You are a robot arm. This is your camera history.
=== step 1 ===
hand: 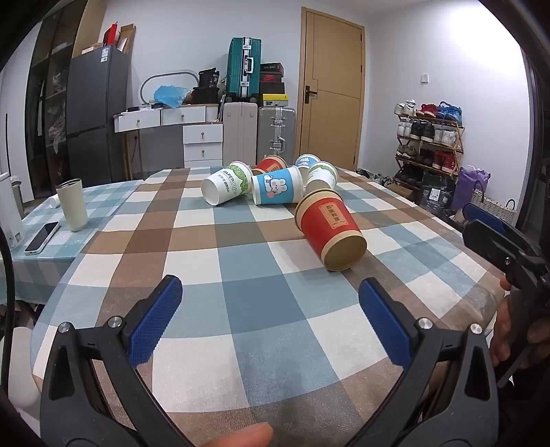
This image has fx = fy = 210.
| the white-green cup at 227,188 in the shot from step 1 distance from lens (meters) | 0.37 |
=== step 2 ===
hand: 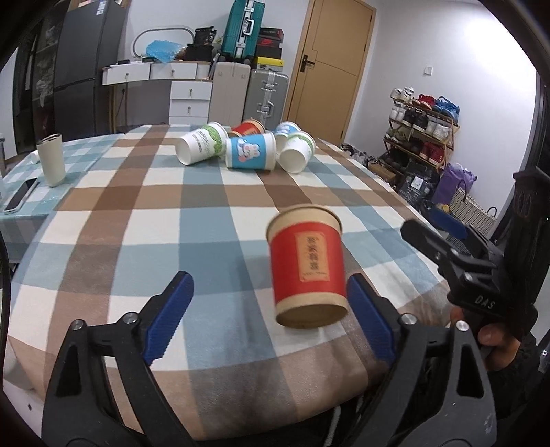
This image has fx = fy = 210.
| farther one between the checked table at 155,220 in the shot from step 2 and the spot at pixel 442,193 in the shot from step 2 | spot at pixel 442,193 in the shot from step 2 |
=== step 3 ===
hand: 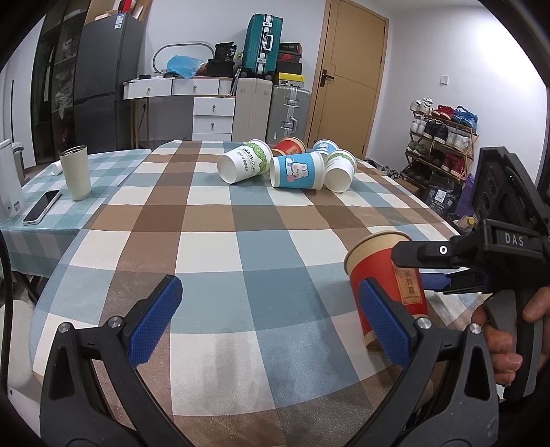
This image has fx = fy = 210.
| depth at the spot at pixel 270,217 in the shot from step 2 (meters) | 0.28 |
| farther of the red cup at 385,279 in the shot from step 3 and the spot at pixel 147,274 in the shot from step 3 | spot at pixel 147,274 in the shot from step 3 |
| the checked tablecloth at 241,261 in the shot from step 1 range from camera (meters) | 0.24 |
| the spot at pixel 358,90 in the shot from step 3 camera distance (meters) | 2.21 |
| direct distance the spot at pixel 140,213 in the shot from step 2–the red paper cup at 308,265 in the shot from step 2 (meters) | 0.21 |
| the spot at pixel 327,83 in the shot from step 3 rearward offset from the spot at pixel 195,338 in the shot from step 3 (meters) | 1.97 |
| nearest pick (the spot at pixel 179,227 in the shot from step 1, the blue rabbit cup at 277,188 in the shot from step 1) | spot at pixel 179,227 in the shot from step 1 |
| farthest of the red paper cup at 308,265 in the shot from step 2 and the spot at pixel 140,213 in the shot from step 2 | spot at pixel 140,213 in the shot from step 2 |
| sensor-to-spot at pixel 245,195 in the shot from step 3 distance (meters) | 0.34 |
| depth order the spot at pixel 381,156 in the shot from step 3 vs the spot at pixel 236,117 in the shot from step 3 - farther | spot at pixel 381,156 in the shot from step 3 |
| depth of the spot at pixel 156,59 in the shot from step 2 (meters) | 1.15 |
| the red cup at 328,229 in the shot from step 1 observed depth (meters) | 0.22 |
